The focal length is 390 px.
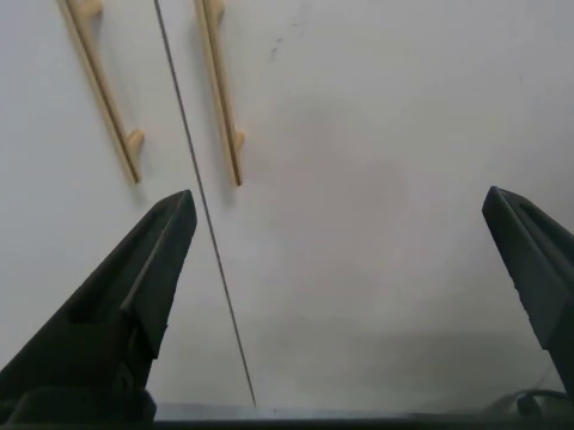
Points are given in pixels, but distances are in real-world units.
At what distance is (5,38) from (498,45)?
31.3 cm

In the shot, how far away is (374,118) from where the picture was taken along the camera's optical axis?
0.895 ft

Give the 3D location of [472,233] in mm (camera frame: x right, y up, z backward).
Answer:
(170, -17, -339)

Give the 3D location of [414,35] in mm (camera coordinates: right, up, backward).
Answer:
(79, 112, -234)

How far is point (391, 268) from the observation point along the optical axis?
37.7 cm

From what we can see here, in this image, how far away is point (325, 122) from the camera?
27.8 cm

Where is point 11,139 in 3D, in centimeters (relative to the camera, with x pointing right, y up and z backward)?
(-20.9, 5.8, -30.6)

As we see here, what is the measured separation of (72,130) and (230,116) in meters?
0.125

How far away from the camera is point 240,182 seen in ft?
1.012

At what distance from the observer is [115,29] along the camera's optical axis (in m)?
0.246

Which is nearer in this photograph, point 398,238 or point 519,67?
point 519,67

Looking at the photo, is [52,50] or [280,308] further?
[280,308]

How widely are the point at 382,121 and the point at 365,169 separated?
42 mm

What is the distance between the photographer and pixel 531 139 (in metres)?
0.274

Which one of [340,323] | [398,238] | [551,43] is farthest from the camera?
[340,323]

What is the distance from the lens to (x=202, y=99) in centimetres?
27.3

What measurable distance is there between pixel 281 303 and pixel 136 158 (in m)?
0.215

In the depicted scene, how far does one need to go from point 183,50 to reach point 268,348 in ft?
1.205

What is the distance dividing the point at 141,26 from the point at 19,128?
5.24 inches

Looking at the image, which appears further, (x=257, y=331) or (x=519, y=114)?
(x=257, y=331)

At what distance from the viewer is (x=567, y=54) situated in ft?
0.765

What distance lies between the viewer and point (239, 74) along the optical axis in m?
0.259

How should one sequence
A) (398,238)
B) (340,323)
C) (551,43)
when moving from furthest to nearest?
(340,323) > (398,238) > (551,43)
